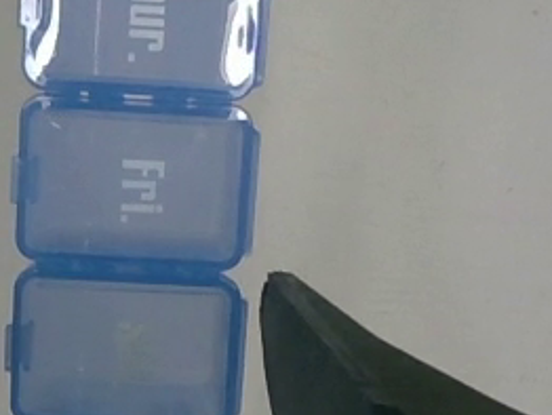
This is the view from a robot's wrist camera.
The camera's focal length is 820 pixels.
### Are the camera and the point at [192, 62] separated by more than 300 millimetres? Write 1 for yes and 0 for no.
0

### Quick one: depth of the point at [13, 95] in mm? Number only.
294

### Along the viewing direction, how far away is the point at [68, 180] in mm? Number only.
135

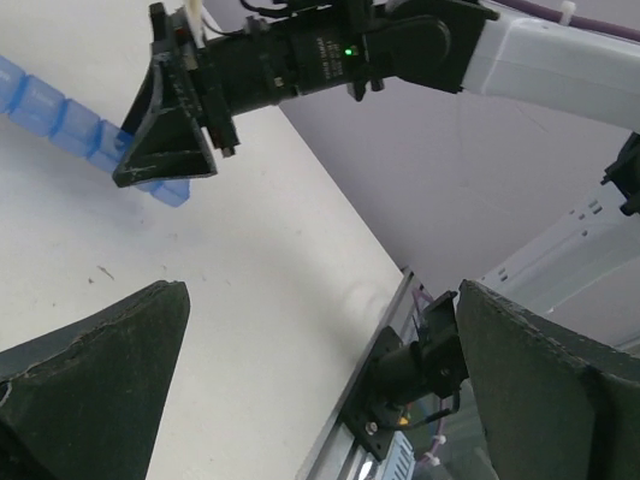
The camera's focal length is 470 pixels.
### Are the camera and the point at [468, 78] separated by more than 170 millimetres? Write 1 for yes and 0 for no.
1

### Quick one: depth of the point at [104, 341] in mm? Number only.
96

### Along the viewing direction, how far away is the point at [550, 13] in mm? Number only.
339

